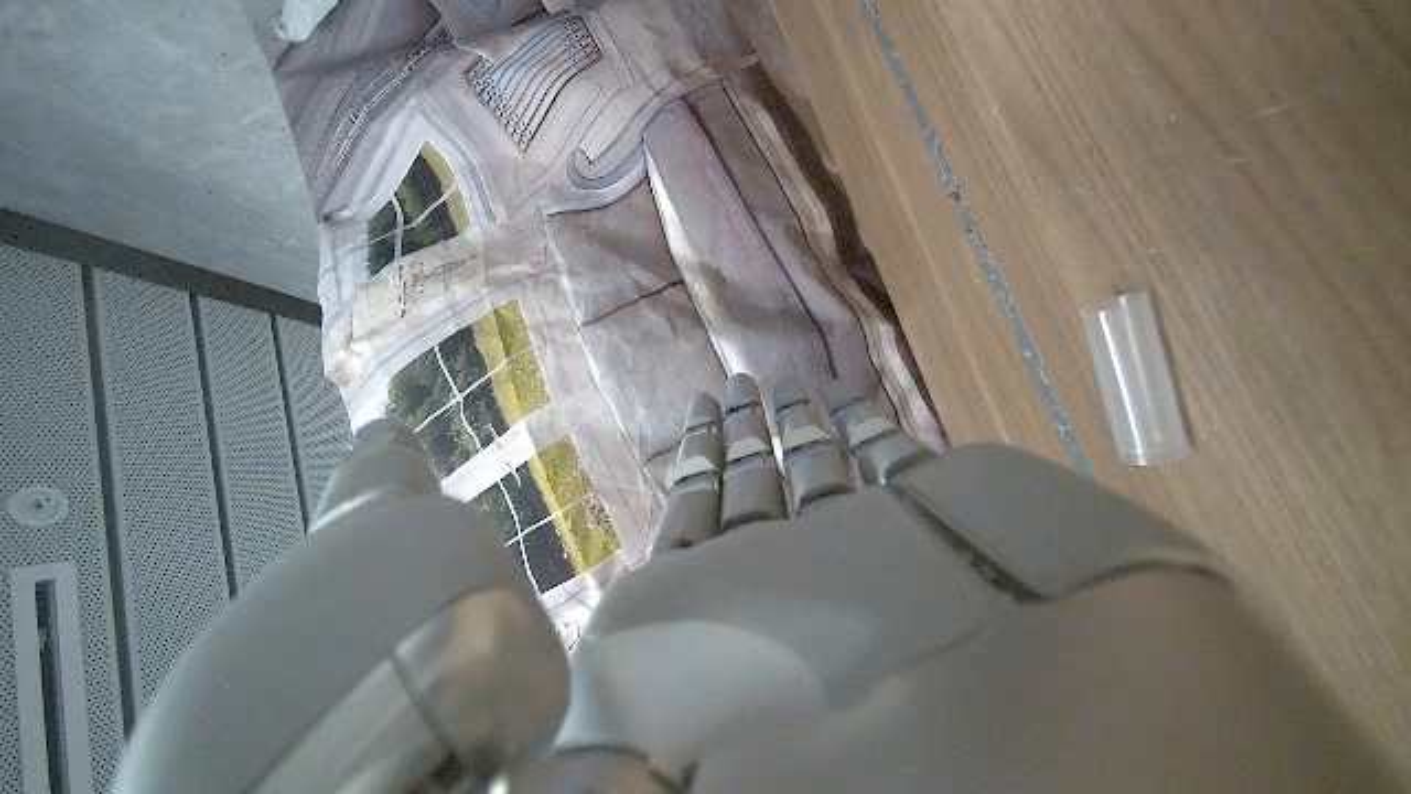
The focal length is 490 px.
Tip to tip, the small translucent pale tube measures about 7cm.
